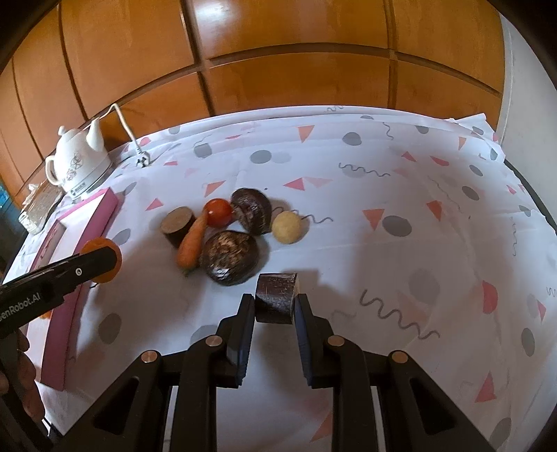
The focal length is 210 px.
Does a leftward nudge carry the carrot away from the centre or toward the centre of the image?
Away from the centre

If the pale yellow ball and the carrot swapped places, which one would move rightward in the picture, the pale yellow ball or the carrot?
The carrot

